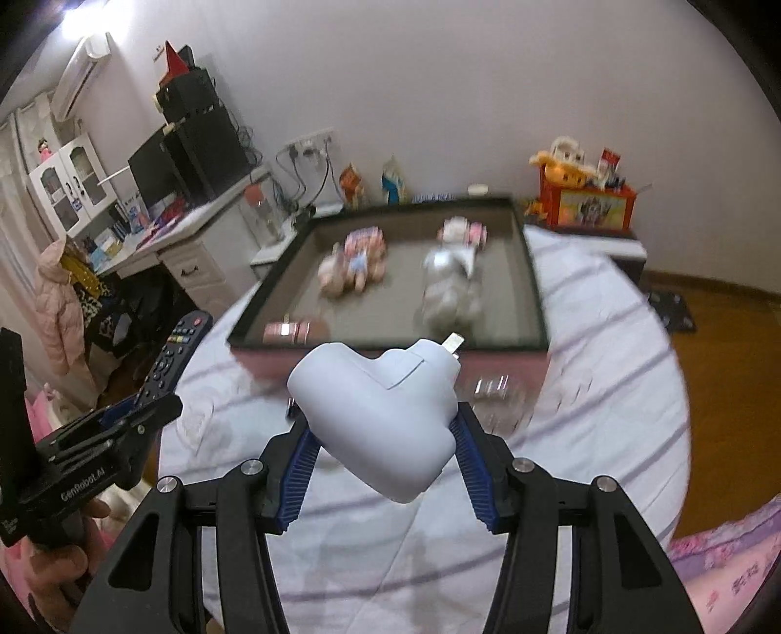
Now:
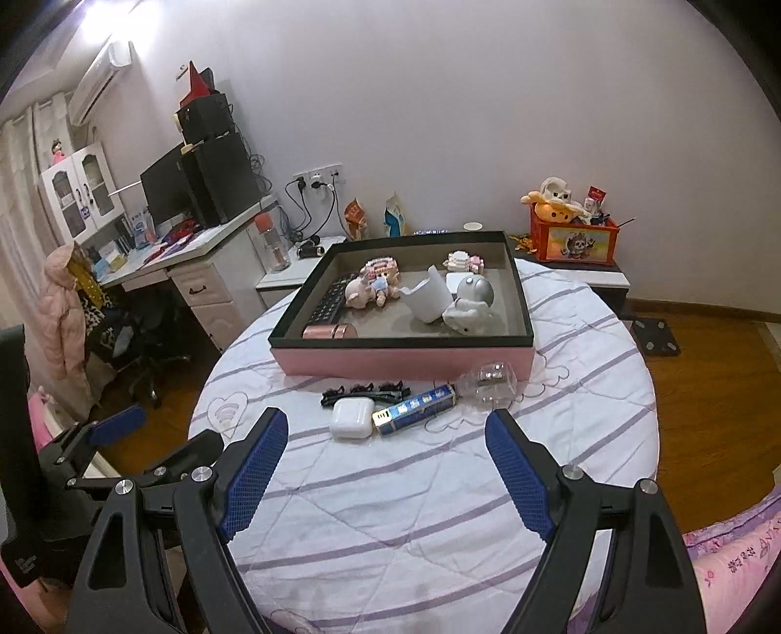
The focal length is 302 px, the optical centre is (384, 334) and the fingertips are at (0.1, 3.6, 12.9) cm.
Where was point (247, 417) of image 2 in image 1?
[212, 429]
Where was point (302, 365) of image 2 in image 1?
[264, 369]
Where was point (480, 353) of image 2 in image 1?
[477, 360]
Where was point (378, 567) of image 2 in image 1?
[344, 617]
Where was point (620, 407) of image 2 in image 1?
[651, 428]
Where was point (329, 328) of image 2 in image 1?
[292, 325]
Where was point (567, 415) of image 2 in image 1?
[588, 439]
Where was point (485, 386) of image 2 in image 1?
[484, 402]
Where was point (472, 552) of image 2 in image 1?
[451, 614]
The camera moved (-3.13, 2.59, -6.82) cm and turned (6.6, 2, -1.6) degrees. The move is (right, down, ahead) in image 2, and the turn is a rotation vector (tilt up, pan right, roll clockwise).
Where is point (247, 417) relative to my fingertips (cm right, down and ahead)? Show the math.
In image 1: (212, 429)
Lens distortion: too large to triangulate
Depth by eye ≈ 31.3 cm
Right of the camera ≈ -15.8 cm
Down from the camera ≈ 9.5 cm
Offset = (right, down, depth) - fingertips = (-15.8, 9.5, 31.3) - (0.1, 3.6, 12.9) = (-15.9, 5.9, 18.4) cm
Between the fingers? no
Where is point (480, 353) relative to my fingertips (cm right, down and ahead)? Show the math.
In image 1: (477, 360)
Lens distortion: small
Without the rotation = (477, 360) rotated by (-6.6, -2, 1.6) degrees = (466, 398)
Shift in y = 398 - 353 = 45 px
Pixels from centre = 398 - 334 = 64 px
Depth = (focal length * move down - pixels from centre * move ahead) / shift = (302 * 2.59 - 64 * (-6.82)) / 45 = (782.18 - (-436.48)) / 45 = 1218.66 / 45 = 27.1 cm
Right of the camera ≈ 8.9 cm
Down from the camera ≈ 1.7 cm
Offset = (right, down, depth) - fingertips = (8.9, 1.7, 27.1) - (0.1, 3.6, 12.9) = (8.8, -1.9, 14.2) cm
Between the fingers? no
